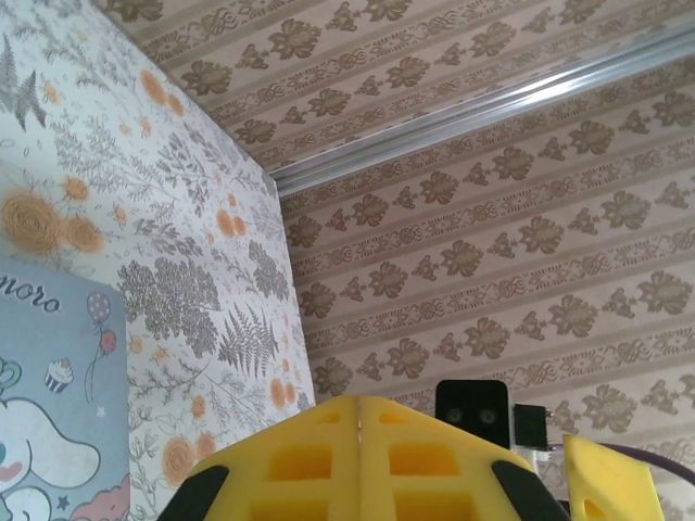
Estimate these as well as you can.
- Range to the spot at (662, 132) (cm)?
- About 69 centimeters.
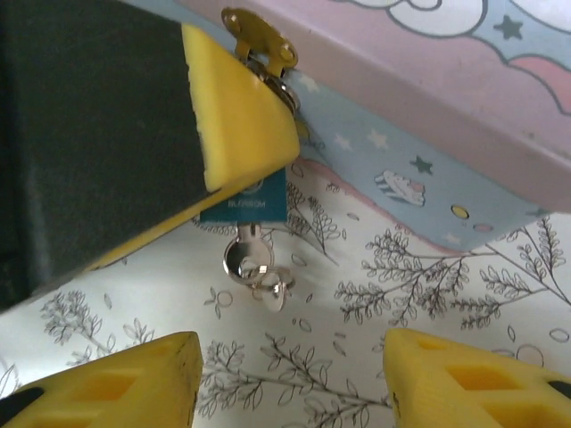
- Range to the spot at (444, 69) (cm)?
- About 7 centimeters.
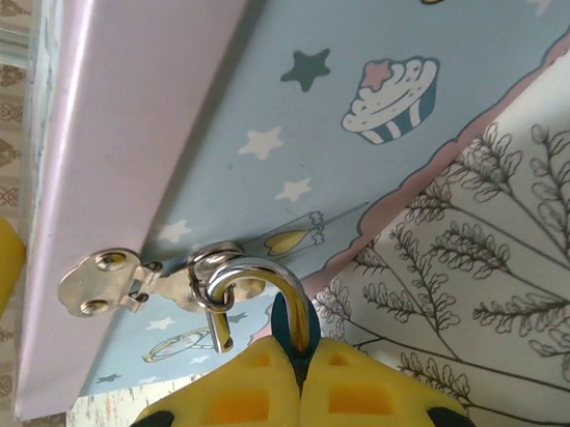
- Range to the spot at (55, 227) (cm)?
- About 7 centimeters.
